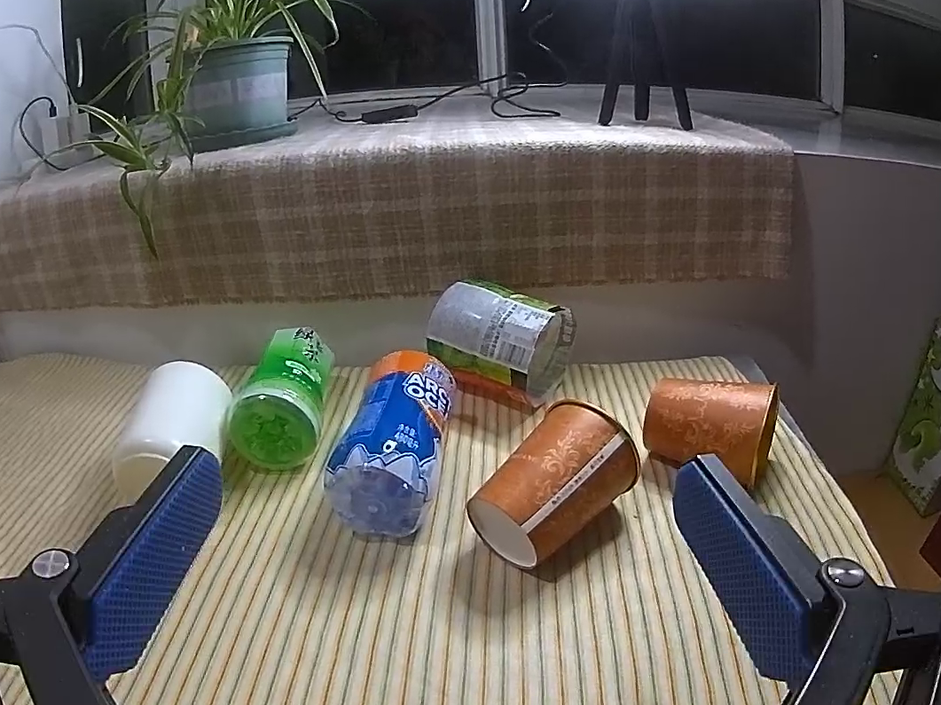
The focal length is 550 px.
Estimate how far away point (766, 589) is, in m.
0.06
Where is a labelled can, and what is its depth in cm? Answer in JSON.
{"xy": [497, 340], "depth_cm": 40.8}
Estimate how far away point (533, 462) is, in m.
0.29
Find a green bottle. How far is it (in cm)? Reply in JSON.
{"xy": [279, 405], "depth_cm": 34.9}
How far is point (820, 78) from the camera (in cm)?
121.1
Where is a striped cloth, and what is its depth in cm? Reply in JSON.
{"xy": [439, 650], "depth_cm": 23.3}
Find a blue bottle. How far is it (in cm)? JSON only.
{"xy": [391, 447], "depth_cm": 30.4}
